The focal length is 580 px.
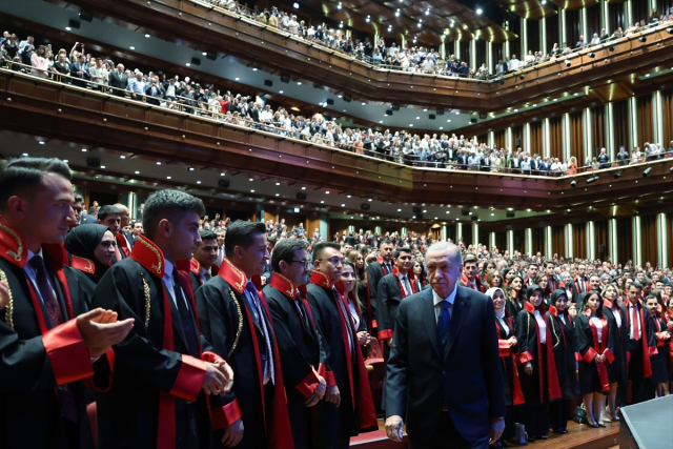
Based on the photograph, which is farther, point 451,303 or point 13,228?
point 451,303

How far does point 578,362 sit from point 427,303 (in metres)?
3.75

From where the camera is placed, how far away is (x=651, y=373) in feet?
20.6

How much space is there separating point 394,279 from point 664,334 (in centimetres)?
368

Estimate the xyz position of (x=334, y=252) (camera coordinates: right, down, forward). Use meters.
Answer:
(-0.01, 0.15, 3.04)

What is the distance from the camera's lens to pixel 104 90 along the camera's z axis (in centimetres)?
968

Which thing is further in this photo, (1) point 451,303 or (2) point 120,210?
(2) point 120,210

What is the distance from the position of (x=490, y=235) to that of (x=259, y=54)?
10.3 m

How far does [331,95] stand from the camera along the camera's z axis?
15812 millimetres

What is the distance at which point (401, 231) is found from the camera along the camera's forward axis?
18.9 metres

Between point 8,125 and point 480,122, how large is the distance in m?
14.1

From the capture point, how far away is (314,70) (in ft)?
47.1

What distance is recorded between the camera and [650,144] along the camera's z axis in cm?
1485

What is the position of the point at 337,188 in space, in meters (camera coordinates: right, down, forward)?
(0.01, -0.84, 13.75)

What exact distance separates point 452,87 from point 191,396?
16.6m

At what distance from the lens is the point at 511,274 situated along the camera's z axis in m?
5.31

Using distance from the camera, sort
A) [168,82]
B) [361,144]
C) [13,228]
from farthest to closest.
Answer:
[361,144] → [168,82] → [13,228]

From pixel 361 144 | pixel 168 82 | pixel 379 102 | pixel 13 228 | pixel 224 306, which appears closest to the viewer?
pixel 13 228

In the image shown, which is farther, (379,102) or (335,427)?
(379,102)

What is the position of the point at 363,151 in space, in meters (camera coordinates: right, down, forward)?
(0.64, -1.75, 14.00)

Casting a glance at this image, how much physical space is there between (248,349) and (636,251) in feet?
54.8

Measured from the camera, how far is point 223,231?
698 centimetres

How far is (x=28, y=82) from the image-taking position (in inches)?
344
